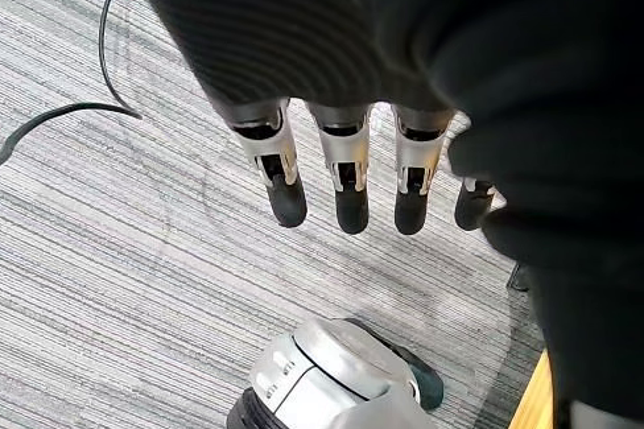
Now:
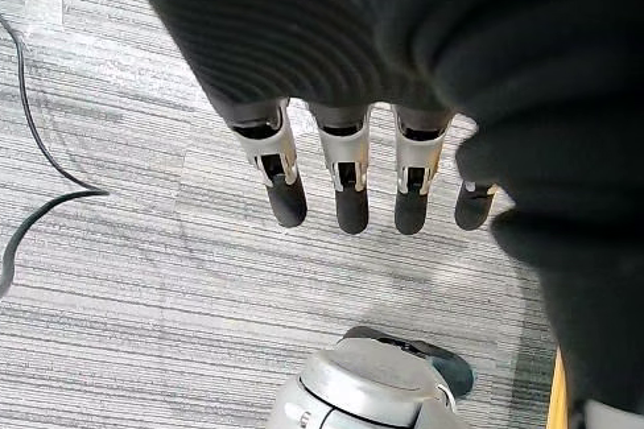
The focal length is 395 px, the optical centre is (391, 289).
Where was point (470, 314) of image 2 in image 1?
[457, 337]
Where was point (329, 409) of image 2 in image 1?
[311, 365]
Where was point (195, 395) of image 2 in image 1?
[184, 337]
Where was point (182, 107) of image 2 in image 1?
hidden
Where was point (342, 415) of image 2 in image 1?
[321, 373]
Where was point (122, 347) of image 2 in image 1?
[130, 273]
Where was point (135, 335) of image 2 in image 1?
[145, 266]
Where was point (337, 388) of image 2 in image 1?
[322, 350]
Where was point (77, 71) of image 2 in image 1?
hidden
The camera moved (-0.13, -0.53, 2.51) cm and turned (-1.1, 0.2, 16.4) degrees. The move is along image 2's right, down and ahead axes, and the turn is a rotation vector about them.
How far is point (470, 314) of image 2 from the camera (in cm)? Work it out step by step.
In image 1: (457, 337)
Lens distortion: small
Corrected for the turn = (457, 337) rotated by (1.1, -0.2, -16.4) degrees = (465, 309)
Parallax in x = 465 - 470 = -5 px, too small to triangulate
Depth by eye ≈ 54.3 cm
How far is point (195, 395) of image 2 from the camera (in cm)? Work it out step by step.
In image 1: (184, 337)
Lens distortion: small
Corrected for the turn = (184, 337) rotated by (1.1, -0.2, -16.4) degrees = (204, 386)
Parallax in x = 204 - 195 = 9 px, too small to triangulate
Depth by eye ≈ 50.7 cm
